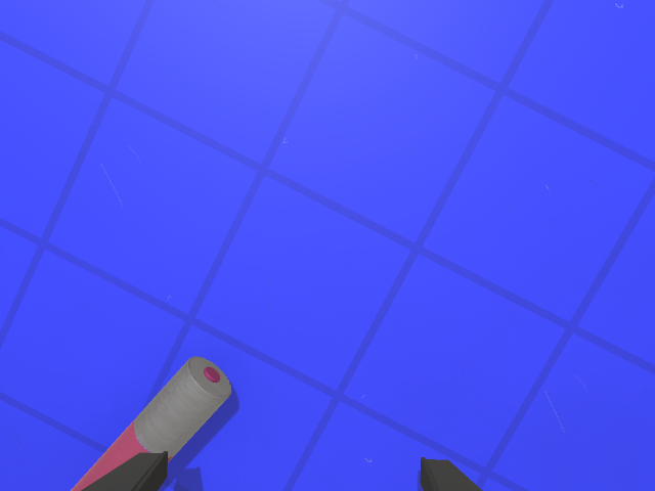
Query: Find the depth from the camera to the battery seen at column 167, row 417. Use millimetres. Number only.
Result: 143
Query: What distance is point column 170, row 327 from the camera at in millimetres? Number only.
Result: 160
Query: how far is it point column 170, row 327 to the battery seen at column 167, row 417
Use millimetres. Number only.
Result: 31
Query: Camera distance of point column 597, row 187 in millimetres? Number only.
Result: 148
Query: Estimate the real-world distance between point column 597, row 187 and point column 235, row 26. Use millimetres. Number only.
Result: 130
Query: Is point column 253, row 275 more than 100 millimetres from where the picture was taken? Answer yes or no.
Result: yes
